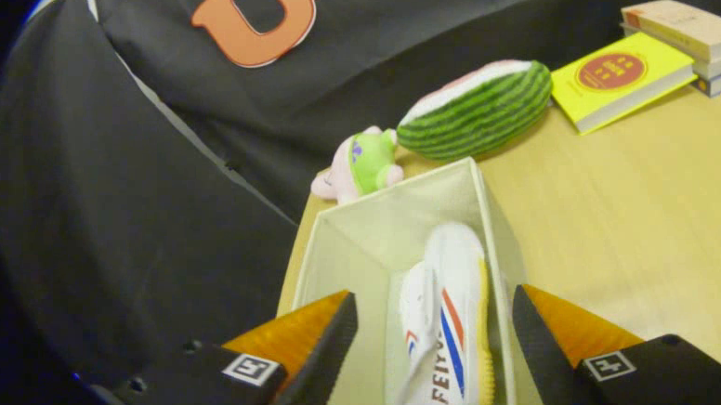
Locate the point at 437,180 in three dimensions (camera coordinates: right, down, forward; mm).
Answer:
(71, -23, 272)

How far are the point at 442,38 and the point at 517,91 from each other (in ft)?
0.892

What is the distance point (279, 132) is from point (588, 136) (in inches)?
28.89

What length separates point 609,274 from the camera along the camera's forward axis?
9.31 inches

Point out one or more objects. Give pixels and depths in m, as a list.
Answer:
- pale fabric storage box (388, 228): 0.343 m
- light wooden desk (666, 210): 0.218 m

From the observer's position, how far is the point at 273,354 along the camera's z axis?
0.097 metres

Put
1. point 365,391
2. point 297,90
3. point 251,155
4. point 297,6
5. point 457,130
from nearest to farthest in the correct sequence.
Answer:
point 365,391 < point 457,130 < point 297,6 < point 297,90 < point 251,155

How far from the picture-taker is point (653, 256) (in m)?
0.205

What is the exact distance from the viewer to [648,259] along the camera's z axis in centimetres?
20.8

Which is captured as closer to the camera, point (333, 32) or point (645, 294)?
point (645, 294)

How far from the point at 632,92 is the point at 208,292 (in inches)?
44.60

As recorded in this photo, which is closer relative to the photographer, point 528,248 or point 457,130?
point 528,248

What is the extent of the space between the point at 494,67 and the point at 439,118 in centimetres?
14.7

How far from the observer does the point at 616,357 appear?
5.5 cm

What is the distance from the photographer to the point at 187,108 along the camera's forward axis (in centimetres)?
75.2

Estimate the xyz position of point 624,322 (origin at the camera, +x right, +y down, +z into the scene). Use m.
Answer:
(0.253, 0.157, 0.190)

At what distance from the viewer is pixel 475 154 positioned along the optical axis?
476 mm

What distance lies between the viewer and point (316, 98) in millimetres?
701
